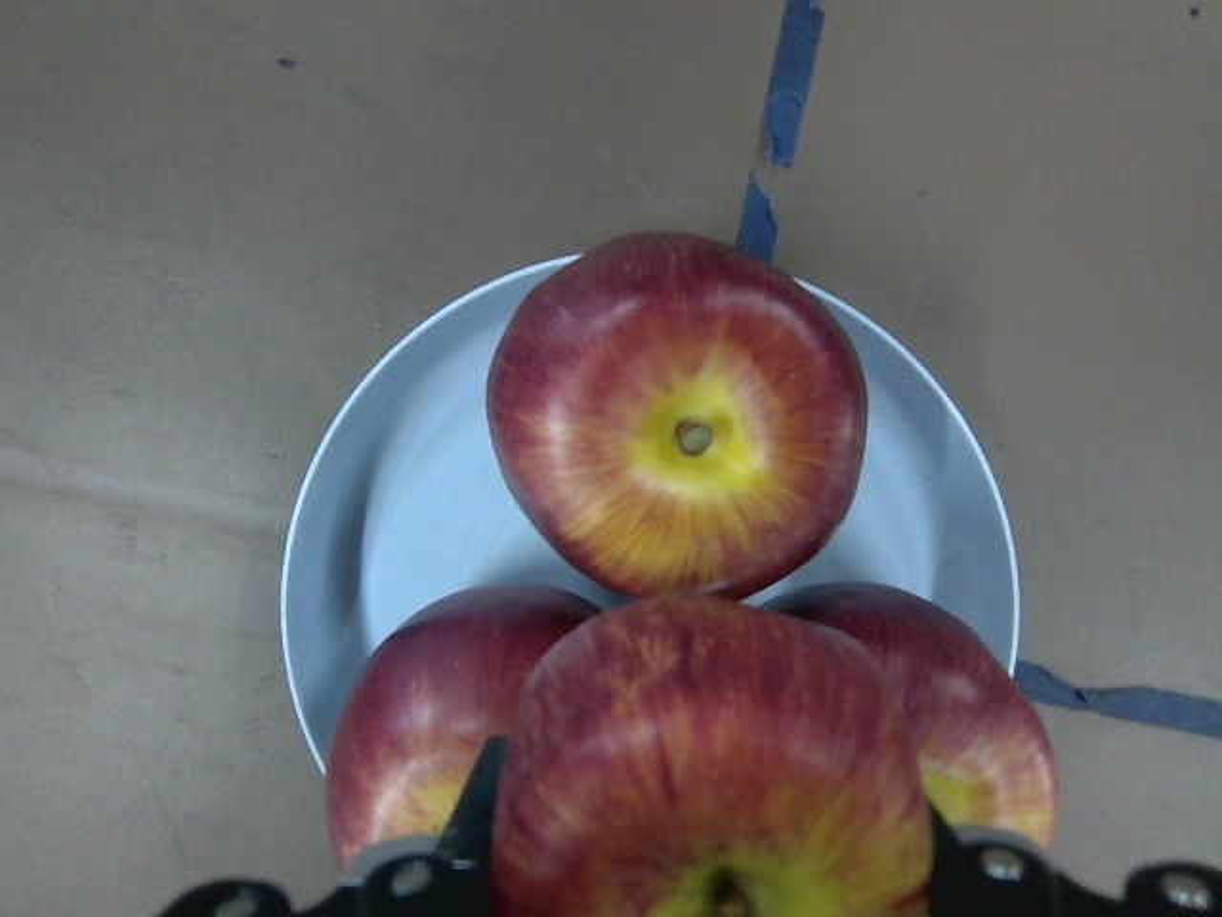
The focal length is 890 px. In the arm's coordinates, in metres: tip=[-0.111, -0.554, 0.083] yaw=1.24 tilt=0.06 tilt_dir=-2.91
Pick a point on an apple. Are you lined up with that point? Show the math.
Apple: pixel (676, 390)
Where the gripper would land: (670, 652)
Offset right in the image: about 0.000 m
Offset up in the image: about 0.071 m
Image right, in the arm's axes = (cos(yaw), sin(yaw)) = (cos(1.24), sin(1.24)) = (0.325, 0.946)
Image up, in the arm's axes = (-sin(yaw), cos(yaw)) = (-0.946, 0.325)
Move = offset right * image right + offset up * image up = 0.000 * (0.325, 0.946) + 0.071 * (-0.946, 0.325) = (-0.067, 0.023) m
Goal = tip + move = (-0.111, -0.554) + (-0.067, 0.023) = (-0.178, -0.531) m
Length of the move = sqrt((-0.067)^2 + 0.023^2) = 0.071 m
Lined up (within 0.02 m)? 0.071 >= 0.02, so no
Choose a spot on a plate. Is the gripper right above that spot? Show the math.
Plate: pixel (409, 516)
Where the gripper would land: (670, 652)
Offset right in the image: about -0.070 m
Offset up in the image: about 0.040 m
Image right, in the arm's axes = (cos(yaw), sin(yaw)) = (cos(1.24), sin(1.24)) = (0.325, 0.946)
Image up, in the arm's axes = (-sin(yaw), cos(yaw)) = (-0.946, 0.325)
Move = offset right * image right + offset up * image up = -0.070 * (0.325, 0.946) + 0.040 * (-0.946, 0.325) = (-0.061, -0.053) m
Goal = tip + move = (-0.111, -0.554) + (-0.061, -0.053) = (-0.172, -0.607) m
Length of the move = sqrt((-0.061)^2 + (-0.053)^2) = 0.081 m
Lined up (within 0.02 m)? 0.081 >= 0.02, so no
